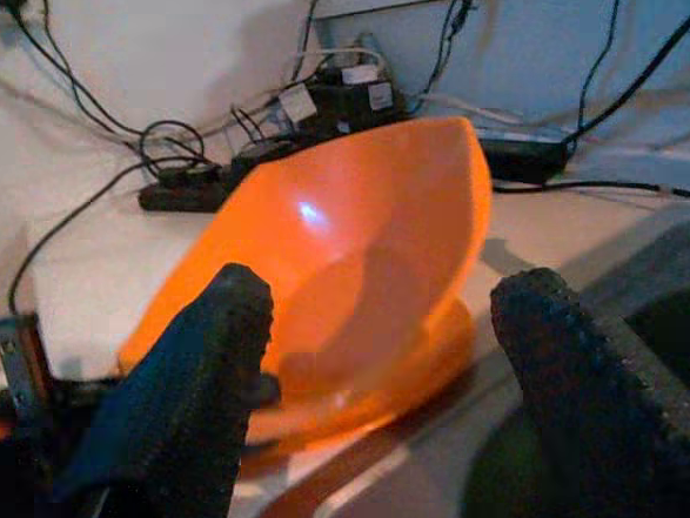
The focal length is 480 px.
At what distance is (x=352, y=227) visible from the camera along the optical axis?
12.01 inches

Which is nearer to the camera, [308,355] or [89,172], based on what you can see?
[308,355]

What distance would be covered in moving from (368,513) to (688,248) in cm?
32.0

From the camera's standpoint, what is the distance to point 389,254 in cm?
27.9

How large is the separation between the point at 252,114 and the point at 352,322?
61.2 centimetres

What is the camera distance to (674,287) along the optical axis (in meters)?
0.324

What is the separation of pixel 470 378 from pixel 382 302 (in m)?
0.073

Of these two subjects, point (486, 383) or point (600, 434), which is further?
point (486, 383)

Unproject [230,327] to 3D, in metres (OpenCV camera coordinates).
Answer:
(-0.019, 0.011, 0.079)

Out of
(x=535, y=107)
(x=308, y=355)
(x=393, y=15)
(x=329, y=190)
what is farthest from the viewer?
(x=393, y=15)

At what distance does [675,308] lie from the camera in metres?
0.317

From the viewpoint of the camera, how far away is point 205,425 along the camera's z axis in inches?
2.59

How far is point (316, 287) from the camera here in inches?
11.80

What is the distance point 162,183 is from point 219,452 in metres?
0.623

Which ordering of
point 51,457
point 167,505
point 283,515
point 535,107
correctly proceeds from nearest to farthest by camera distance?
point 167,505
point 51,457
point 283,515
point 535,107

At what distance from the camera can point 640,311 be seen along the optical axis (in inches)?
12.25

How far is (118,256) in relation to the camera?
1.733 feet

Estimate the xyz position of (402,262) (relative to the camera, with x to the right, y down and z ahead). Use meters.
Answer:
(0.032, 0.002, 0.267)

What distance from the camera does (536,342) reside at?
0.282 ft

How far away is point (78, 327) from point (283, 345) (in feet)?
0.756

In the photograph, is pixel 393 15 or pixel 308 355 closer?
pixel 308 355

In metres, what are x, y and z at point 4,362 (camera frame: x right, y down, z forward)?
(-0.125, 0.038, 0.173)

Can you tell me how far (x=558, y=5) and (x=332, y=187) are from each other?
1.079 ft
